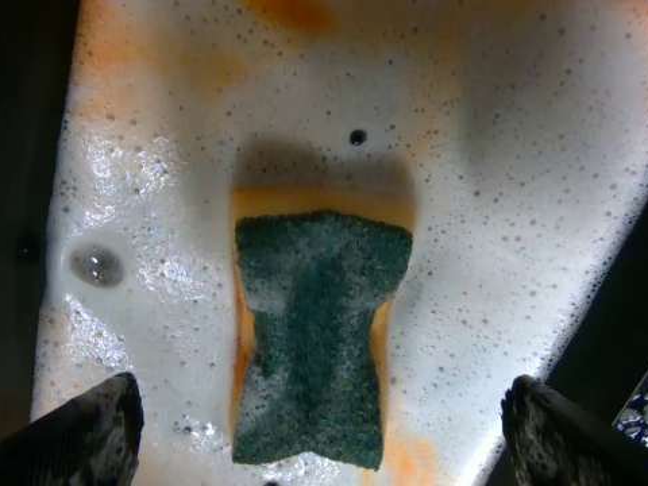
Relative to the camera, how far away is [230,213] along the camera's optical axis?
0.140 metres

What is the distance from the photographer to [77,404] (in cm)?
7.5

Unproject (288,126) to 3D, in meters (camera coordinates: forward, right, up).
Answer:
(0.131, -0.011, 0.035)

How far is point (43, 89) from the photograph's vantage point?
0.126 meters

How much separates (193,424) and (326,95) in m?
0.130

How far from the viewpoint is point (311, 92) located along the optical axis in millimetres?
128

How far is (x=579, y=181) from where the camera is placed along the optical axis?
14.1 centimetres

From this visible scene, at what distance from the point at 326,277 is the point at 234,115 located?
0.180ft

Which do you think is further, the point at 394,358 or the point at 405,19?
the point at 394,358

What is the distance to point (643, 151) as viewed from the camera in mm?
139

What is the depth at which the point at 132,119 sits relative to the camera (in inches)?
5.08

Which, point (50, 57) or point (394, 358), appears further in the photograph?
point (394, 358)

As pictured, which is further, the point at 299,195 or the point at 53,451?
the point at 299,195

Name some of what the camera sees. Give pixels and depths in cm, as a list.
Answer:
- green sponge (317,324): 13.2 cm
- foamy rectangular tray (7,218): 14.1 cm

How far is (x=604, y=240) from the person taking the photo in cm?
14.9

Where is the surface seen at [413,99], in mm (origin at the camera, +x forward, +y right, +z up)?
(130, 27, 43)

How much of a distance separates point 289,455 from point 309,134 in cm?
10.5
